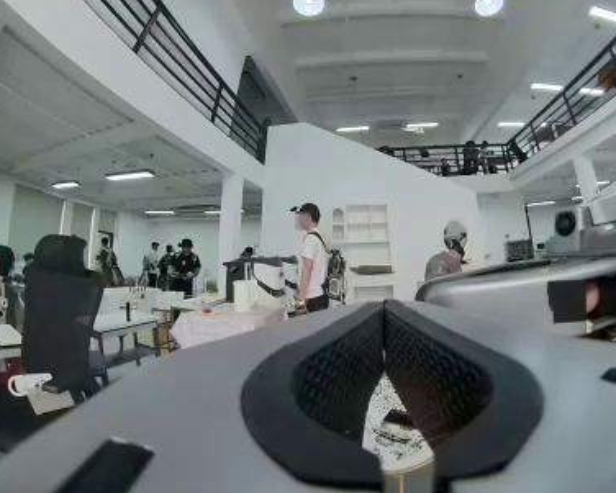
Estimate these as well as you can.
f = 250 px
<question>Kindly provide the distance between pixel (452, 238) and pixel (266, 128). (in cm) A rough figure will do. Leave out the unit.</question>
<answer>420</answer>
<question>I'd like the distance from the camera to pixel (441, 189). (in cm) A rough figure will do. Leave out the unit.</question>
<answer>372</answer>
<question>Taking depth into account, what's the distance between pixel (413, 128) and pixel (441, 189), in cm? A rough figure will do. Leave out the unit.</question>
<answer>498</answer>
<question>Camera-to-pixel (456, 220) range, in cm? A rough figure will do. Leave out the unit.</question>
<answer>363</answer>
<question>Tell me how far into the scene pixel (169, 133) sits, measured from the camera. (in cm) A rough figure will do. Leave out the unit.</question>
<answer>248</answer>
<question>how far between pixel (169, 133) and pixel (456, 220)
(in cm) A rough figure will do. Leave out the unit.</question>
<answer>424</answer>
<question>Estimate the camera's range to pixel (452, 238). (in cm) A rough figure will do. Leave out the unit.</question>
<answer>359</answer>
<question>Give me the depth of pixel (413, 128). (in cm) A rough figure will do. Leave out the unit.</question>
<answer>736</answer>
